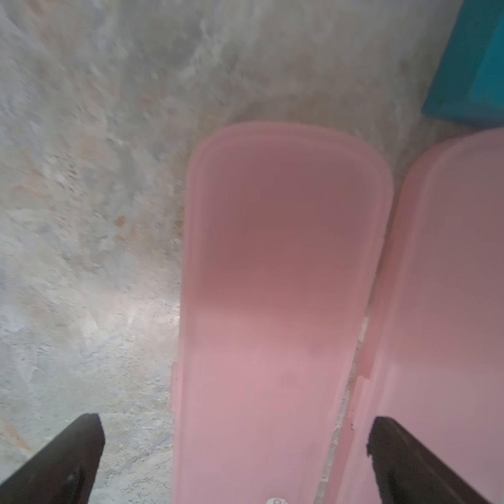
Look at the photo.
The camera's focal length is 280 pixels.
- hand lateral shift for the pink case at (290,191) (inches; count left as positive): -0.8
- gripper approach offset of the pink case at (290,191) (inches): 2.1
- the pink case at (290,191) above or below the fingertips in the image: above
